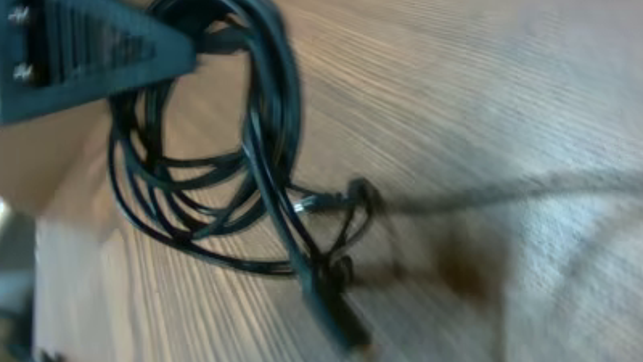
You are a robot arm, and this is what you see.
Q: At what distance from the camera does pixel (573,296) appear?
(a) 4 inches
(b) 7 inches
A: b
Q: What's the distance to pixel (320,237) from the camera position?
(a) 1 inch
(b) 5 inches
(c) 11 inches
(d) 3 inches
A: c
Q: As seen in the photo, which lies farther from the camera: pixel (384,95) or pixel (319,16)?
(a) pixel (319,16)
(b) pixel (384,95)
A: a
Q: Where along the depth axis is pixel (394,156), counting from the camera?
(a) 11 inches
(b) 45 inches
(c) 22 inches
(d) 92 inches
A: a
